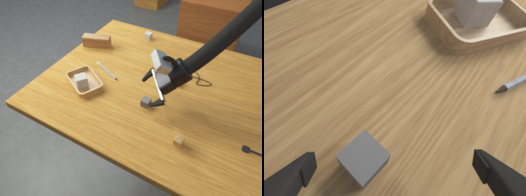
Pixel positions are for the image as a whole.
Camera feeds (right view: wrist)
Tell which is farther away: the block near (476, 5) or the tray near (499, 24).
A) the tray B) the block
A

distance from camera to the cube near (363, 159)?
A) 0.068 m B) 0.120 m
B

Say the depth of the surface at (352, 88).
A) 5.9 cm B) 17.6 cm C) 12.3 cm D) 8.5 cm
B

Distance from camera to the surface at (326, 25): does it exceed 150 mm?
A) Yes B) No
A

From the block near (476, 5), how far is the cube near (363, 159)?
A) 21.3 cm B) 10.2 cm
A

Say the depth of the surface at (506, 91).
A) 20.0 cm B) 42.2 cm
A

